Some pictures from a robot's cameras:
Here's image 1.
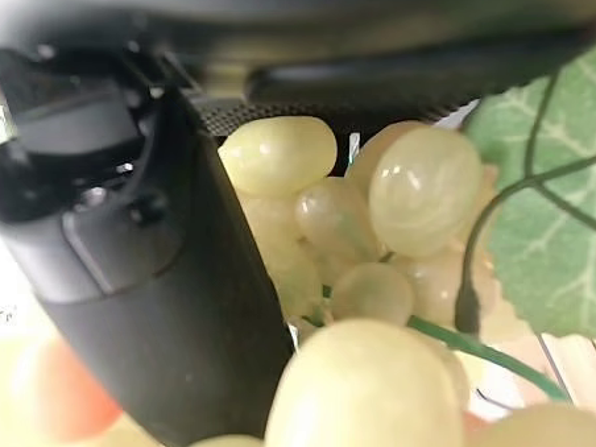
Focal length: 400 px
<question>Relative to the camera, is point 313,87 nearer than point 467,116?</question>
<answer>yep</answer>
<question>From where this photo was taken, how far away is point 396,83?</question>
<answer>6 centimeters</answer>
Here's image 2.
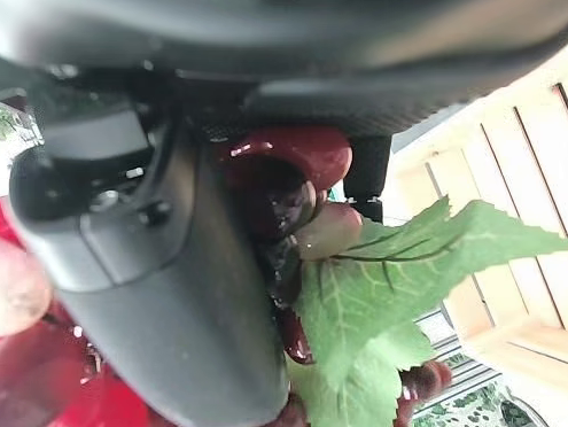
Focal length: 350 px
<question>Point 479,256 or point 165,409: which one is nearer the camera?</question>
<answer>point 165,409</answer>
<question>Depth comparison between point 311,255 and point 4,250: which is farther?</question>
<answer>point 311,255</answer>
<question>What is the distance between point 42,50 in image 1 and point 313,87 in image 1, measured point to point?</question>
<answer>3 centimeters</answer>
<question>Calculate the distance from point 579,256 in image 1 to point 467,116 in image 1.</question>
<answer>4 centimeters</answer>
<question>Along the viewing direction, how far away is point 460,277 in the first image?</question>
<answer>9 centimeters</answer>
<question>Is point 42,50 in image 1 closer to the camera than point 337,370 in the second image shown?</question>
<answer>yep</answer>
